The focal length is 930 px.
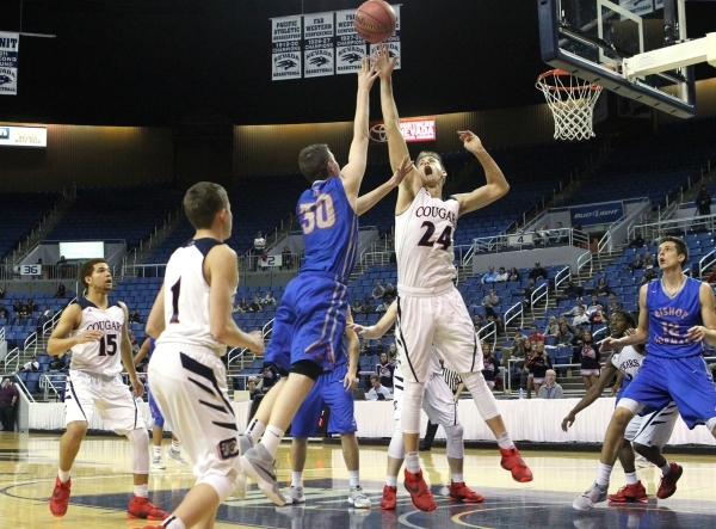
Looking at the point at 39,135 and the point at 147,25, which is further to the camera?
the point at 39,135

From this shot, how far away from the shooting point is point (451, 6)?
99.0ft

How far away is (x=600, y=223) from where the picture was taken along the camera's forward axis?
1230 inches

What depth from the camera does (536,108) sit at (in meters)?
38.1

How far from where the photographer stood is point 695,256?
23328mm

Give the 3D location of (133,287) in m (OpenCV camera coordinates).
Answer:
(-7.85, 0.79, 32.53)

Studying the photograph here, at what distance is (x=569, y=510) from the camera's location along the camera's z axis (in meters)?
7.62

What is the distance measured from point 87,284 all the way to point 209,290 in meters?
3.83

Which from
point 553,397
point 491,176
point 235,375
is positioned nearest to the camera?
point 491,176

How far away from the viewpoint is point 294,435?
27.4 feet

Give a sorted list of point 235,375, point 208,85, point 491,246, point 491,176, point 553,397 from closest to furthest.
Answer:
point 491,176 < point 553,397 < point 235,375 < point 491,246 < point 208,85

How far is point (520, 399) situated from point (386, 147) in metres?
23.3

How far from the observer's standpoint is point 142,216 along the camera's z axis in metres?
38.7

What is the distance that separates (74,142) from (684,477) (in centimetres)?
3544

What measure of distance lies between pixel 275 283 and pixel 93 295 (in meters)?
24.4

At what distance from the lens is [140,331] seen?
94.6 feet

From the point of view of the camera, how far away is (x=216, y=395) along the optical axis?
4.91 meters

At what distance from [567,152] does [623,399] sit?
1164 inches

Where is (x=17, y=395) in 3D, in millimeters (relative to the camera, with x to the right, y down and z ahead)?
(-9371, 3611, 25641)

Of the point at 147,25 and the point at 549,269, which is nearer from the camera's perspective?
the point at 549,269

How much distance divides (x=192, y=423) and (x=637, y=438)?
15.7 feet

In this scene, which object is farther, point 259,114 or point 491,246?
point 259,114

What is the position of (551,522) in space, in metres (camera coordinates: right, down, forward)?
(1.43, 1.91, 6.89)
